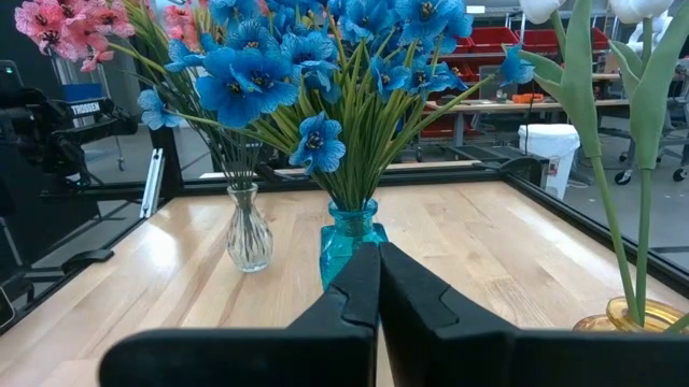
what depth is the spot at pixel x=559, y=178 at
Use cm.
Roughly 283.0 centimetres.
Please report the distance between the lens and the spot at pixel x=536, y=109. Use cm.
Roughly 313.1 centimetres.
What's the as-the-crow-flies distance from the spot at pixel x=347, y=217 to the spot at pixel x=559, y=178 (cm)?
Roughly 308.3 centimetres.
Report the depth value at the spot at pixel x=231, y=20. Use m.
Roughly 0.233 metres.
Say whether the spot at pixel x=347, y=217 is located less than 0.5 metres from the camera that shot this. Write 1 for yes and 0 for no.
1
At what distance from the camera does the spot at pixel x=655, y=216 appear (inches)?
Roughly 100.7 inches.
